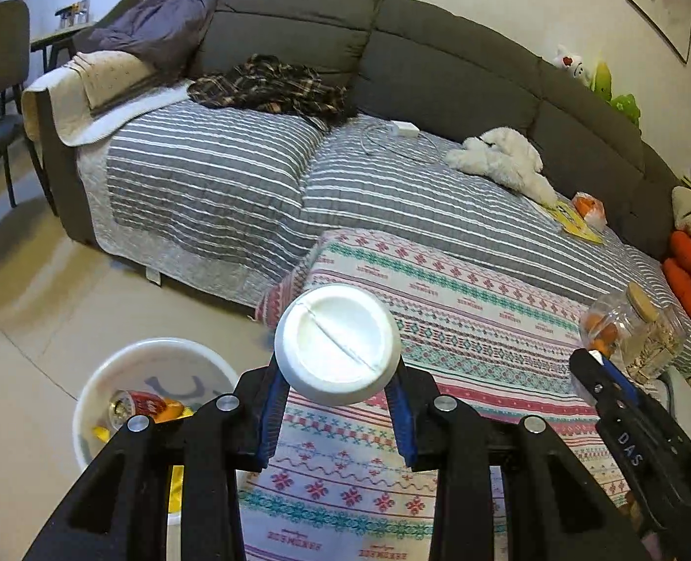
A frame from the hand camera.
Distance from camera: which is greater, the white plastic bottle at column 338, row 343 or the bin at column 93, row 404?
the bin
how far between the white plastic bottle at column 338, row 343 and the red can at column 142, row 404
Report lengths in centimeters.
26 centimeters
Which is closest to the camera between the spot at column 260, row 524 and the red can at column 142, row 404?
the spot at column 260, row 524
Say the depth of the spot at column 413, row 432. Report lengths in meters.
0.08 meters
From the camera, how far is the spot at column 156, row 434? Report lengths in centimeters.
7 centimeters
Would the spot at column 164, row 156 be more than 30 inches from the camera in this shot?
no
